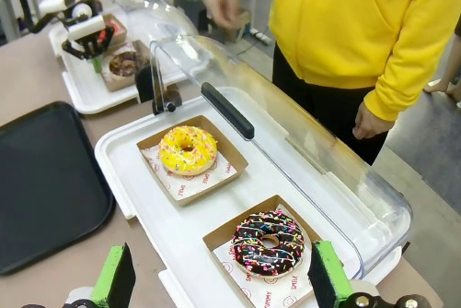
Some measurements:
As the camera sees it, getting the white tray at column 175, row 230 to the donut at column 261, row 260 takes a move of 12.0 centimeters to the right, 2.3 centimeters down and 5.9 centimeters back.
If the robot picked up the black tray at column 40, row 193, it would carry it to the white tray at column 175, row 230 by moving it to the right in the frame.
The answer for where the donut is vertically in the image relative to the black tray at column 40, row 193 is down.
